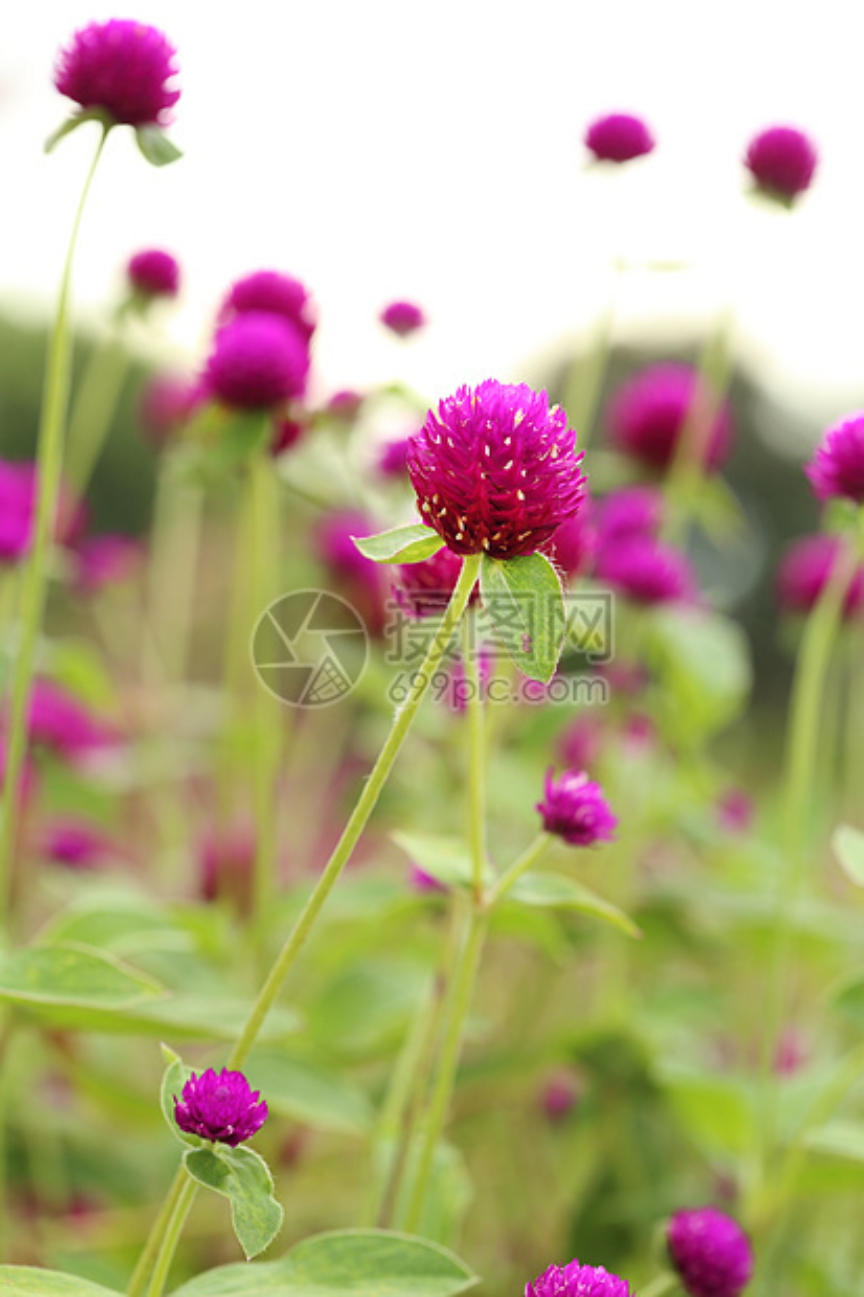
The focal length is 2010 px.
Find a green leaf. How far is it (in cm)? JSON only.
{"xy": [570, 898], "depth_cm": 30.1}
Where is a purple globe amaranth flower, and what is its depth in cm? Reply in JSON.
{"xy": [496, 469], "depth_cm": 25.9}
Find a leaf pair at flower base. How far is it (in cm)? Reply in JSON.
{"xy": [501, 595], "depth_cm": 27.2}
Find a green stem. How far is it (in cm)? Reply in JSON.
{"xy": [358, 814], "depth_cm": 25.8}
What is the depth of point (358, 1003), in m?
0.44
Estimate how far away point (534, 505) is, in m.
0.26
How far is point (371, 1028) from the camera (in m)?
0.43
